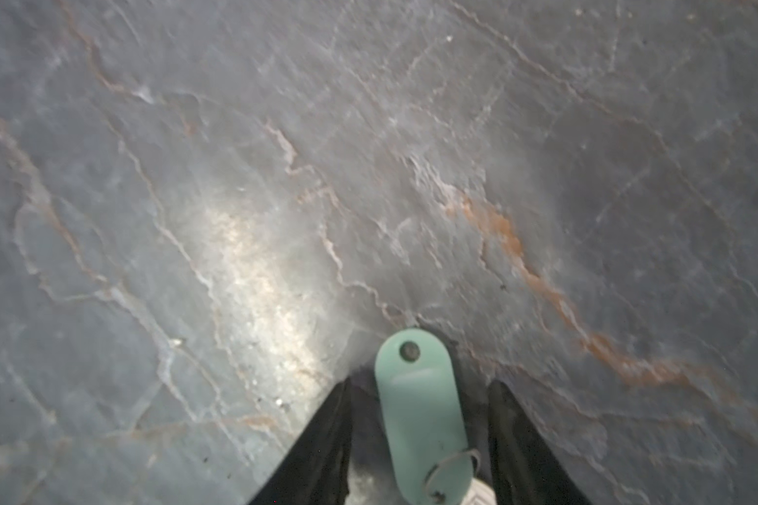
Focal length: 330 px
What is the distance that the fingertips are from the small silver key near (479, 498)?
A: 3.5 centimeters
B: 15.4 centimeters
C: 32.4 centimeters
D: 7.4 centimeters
A
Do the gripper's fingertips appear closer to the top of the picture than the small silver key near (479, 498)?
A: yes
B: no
A
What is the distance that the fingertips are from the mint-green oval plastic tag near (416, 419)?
0.5 centimeters
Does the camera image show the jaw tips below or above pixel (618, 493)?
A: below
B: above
B
